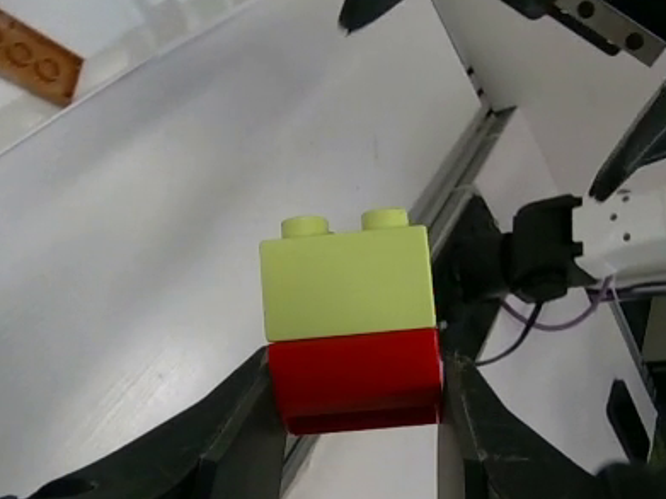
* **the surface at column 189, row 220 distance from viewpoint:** 0.466 m.
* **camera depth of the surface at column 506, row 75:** 0.847 m.
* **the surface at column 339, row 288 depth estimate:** 0.126 m.
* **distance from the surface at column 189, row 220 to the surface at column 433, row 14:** 0.446 m.
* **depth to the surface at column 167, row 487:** 0.074 m.
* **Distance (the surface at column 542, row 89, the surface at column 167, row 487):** 0.846 m.
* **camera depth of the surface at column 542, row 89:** 0.838 m.
